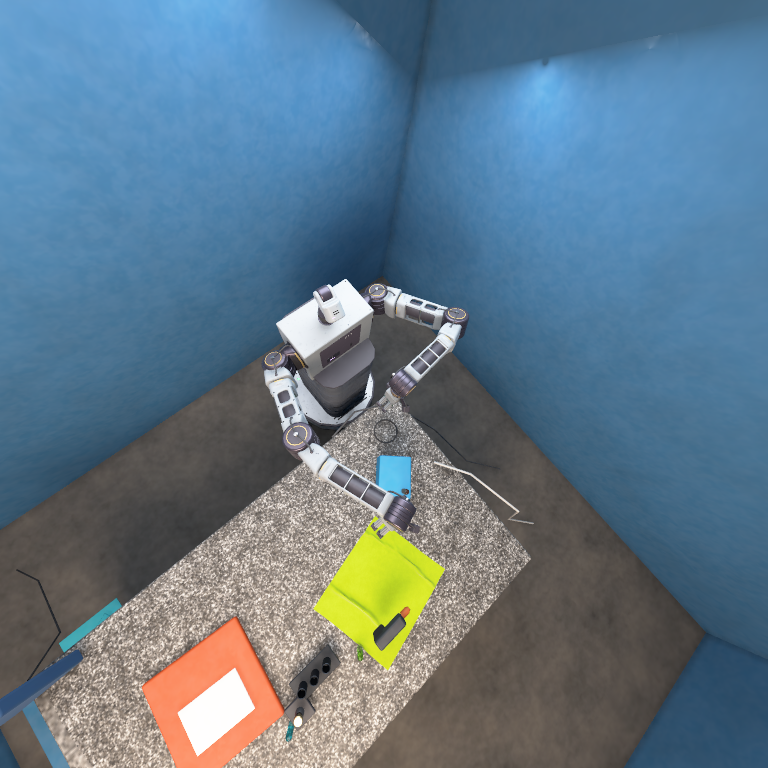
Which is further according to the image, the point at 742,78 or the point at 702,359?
the point at 702,359

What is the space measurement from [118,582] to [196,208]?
228.4 cm

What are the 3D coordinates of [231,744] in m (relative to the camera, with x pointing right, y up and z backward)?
(-0.593, -1.403, -1.223)

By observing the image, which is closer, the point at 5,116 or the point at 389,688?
the point at 5,116

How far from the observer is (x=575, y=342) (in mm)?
1629

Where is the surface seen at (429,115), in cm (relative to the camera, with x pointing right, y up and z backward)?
(21.5, 126.8, -148.4)

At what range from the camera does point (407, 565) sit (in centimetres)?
149.0

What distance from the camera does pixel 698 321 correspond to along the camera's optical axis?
1148 millimetres

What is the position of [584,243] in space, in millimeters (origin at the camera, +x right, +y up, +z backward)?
(824, 578, -1292)

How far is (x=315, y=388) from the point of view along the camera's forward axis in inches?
67.51

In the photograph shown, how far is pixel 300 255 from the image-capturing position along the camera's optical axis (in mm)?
1840

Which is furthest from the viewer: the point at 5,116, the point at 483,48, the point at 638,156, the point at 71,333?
the point at 71,333

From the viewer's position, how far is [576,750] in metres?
2.013

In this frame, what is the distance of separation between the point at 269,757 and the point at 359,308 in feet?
5.960

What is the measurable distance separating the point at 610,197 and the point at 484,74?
0.671m

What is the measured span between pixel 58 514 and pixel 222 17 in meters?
2.764

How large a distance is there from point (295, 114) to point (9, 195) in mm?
904

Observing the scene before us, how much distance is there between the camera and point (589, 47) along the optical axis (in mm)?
937

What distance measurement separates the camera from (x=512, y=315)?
1863 mm

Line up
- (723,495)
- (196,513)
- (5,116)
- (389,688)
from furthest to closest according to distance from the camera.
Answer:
(196,513) → (723,495) → (389,688) → (5,116)

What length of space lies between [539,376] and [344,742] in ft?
6.678

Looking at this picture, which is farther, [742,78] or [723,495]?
[723,495]

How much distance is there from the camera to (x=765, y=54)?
72.4 cm
